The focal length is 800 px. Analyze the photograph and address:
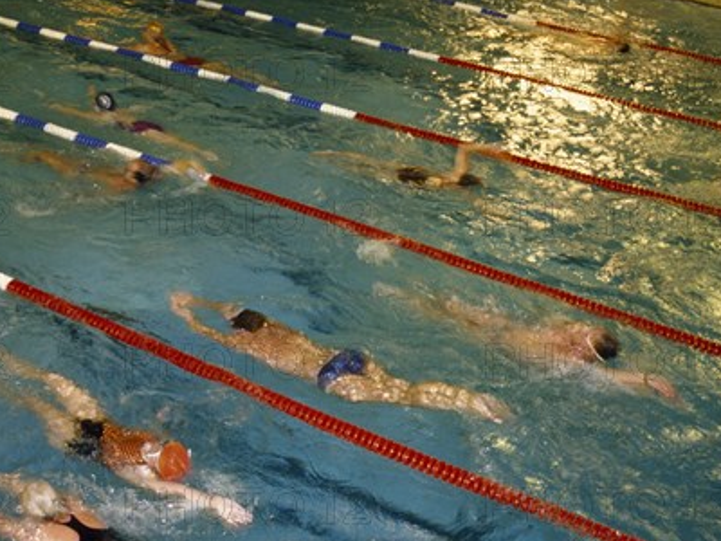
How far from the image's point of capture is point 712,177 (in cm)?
619

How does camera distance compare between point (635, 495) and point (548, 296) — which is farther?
point (548, 296)

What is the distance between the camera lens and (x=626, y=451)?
374 cm

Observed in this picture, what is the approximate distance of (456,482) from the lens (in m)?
3.46

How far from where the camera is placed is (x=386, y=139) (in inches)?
247

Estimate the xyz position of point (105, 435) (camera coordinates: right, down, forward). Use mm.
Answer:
(-1086, 703, 3348)

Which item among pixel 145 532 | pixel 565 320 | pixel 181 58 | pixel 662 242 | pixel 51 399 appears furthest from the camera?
pixel 181 58

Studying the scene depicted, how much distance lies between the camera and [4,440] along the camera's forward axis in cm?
344

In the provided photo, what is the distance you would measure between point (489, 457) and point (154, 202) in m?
2.81

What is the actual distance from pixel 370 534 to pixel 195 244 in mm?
2313

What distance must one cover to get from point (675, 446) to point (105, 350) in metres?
2.77

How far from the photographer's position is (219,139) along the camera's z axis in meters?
6.08

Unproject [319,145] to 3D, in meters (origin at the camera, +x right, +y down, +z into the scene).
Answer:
(-0.31, -0.96, 6.15)

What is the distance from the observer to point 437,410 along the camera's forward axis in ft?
12.5

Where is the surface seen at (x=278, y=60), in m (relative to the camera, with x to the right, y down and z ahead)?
(-0.79, -2.02, 7.64)

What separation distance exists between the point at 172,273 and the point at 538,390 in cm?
215

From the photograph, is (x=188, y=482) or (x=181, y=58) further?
(x=181, y=58)

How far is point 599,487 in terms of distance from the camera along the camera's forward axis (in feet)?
11.6

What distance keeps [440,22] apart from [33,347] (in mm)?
6381

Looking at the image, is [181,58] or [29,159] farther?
[181,58]

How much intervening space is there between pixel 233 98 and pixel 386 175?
178cm

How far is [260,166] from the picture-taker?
5796 millimetres

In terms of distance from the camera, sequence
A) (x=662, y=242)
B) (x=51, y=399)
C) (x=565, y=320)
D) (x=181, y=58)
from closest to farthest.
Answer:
(x=51, y=399) → (x=565, y=320) → (x=662, y=242) → (x=181, y=58)
